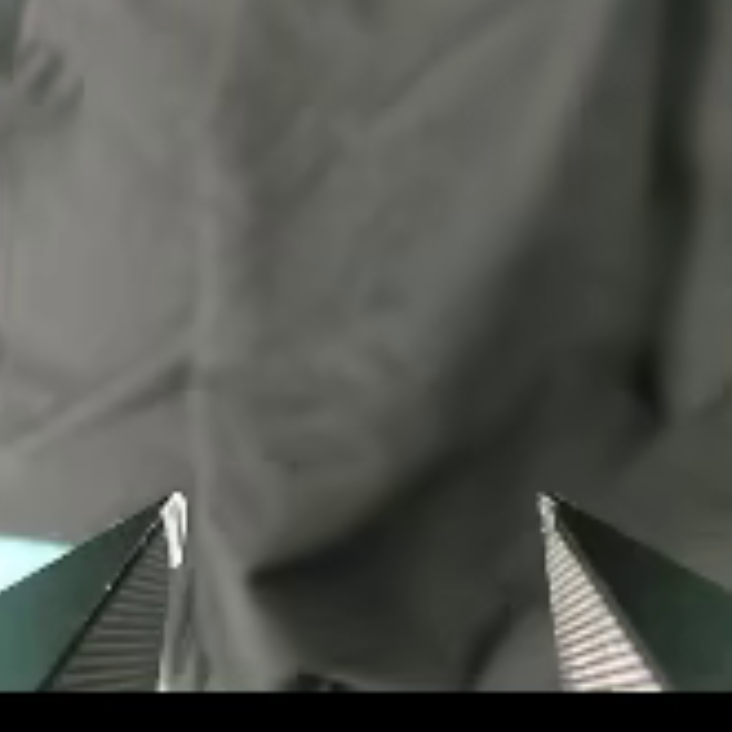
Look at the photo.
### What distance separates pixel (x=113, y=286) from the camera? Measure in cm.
45.3 cm.

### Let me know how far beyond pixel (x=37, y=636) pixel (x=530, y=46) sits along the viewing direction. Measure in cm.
21.5 cm.

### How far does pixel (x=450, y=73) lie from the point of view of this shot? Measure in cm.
34.3 cm.

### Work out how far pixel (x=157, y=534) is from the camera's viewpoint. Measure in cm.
14.9 cm.

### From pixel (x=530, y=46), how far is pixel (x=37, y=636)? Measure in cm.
26.7 cm.

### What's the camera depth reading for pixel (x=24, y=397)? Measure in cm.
48.7 cm.

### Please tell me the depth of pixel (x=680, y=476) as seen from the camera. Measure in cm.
32.2 cm.

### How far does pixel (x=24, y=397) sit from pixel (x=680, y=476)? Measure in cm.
31.2 cm.

